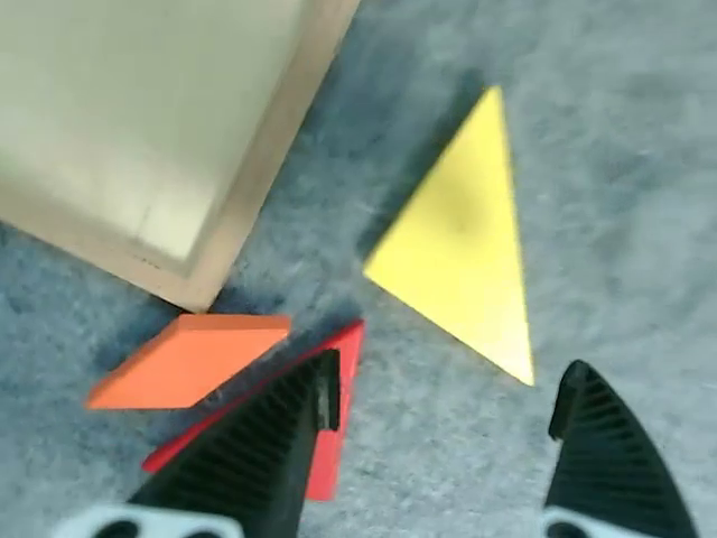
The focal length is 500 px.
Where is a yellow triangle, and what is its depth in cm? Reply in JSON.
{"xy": [446, 258], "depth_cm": 16.0}
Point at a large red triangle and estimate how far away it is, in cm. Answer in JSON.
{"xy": [347, 341], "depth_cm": 16.4}
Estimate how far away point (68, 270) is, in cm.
16.7
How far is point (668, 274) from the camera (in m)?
0.17
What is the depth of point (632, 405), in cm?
18.1
